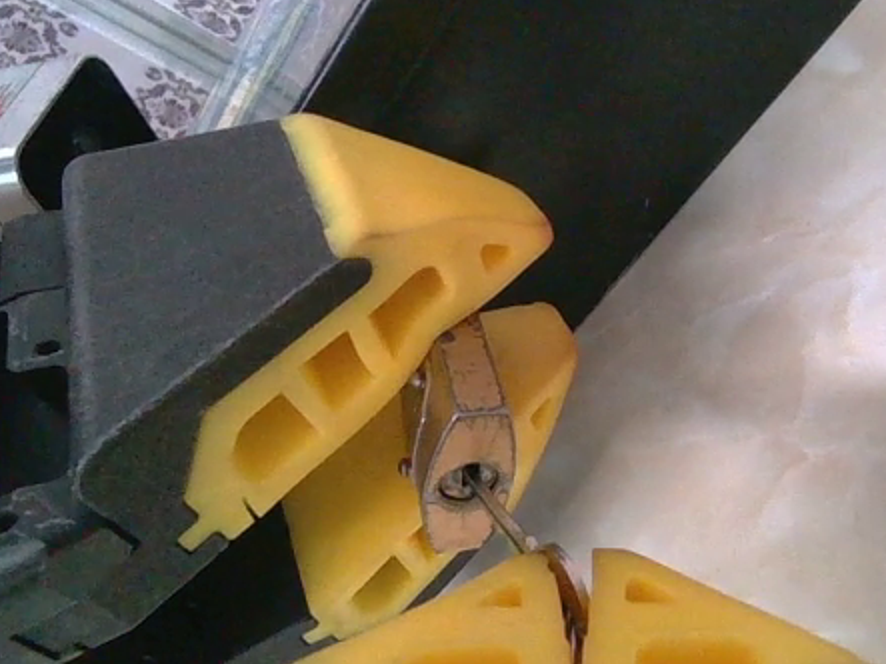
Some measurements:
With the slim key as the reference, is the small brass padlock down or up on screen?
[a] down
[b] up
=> b
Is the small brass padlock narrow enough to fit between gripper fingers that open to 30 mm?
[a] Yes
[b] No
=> a
